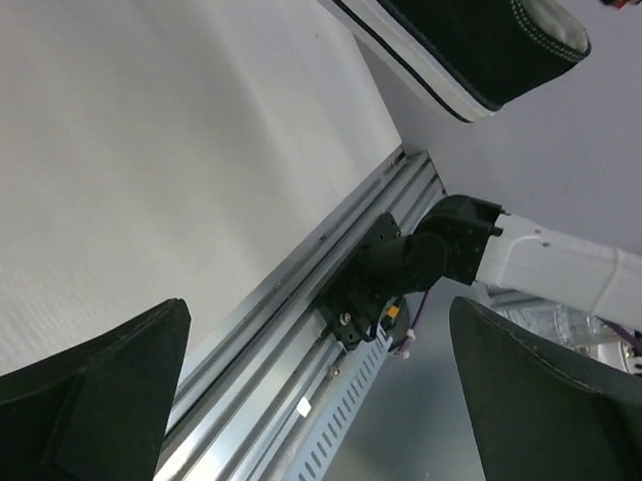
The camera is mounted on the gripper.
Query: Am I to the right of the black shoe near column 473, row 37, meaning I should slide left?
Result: no
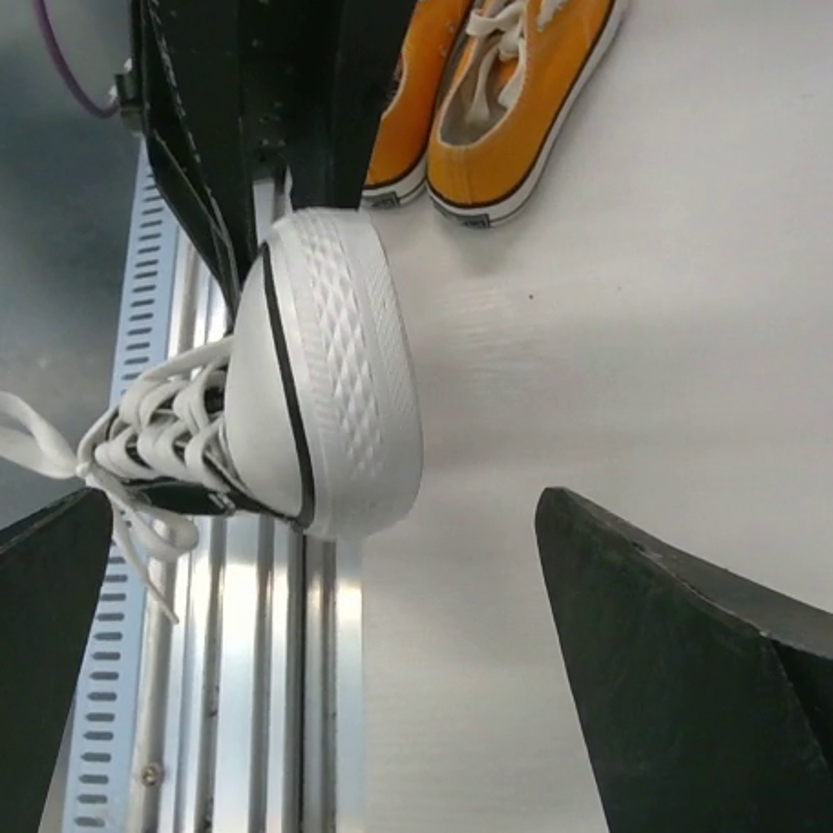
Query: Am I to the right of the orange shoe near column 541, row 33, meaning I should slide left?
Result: no
